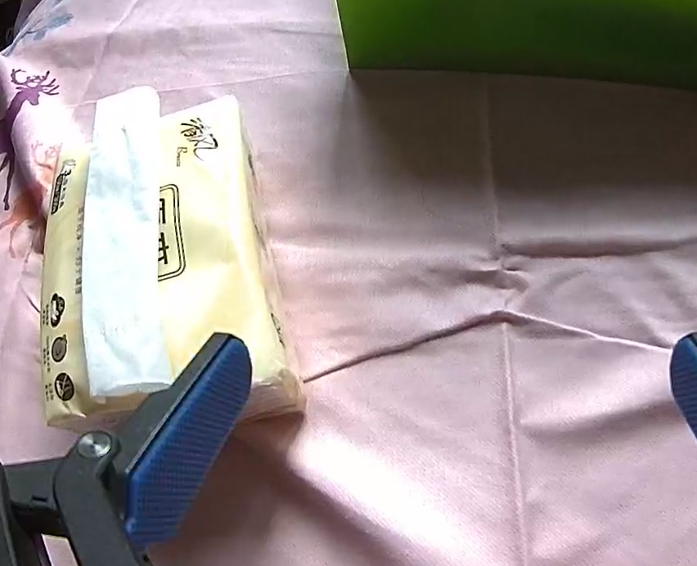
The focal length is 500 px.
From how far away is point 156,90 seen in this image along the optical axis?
0.266 metres

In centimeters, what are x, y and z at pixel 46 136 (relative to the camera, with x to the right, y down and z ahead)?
(-18.3, -7.3, 24.8)

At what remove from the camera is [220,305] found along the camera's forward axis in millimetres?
154

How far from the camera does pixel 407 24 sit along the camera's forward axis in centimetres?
21.6

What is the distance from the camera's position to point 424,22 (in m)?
0.212

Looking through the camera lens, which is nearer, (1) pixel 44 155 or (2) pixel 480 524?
(2) pixel 480 524

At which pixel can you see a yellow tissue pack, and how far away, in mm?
(164,254), 161 mm

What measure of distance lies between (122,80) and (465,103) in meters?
0.211

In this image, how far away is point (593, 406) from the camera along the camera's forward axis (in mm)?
166

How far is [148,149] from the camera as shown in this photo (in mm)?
169

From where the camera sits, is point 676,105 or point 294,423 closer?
point 294,423

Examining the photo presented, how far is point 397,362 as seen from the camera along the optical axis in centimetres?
18.8

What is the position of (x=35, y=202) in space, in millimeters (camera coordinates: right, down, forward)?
(-175, -34, 235)

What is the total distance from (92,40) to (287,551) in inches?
12.90

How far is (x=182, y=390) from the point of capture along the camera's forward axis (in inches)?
3.92

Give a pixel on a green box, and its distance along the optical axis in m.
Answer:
[547, 20], 0.197 m

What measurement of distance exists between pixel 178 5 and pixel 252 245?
23.7 centimetres

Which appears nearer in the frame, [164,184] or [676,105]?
[164,184]

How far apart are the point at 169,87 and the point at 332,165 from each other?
0.395 ft
